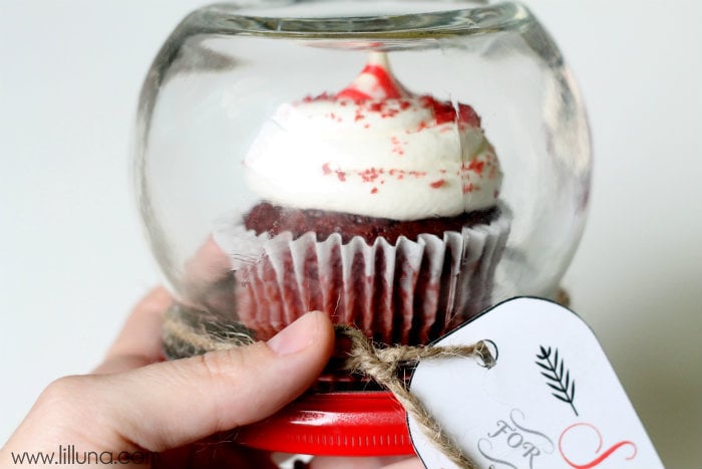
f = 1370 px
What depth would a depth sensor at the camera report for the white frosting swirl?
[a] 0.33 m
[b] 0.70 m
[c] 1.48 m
a
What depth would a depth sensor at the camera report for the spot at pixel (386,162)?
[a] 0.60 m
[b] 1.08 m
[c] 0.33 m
c
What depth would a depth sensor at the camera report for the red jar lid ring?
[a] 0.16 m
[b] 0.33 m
b
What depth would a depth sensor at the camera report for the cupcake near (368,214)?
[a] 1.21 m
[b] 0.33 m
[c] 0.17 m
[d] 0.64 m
b
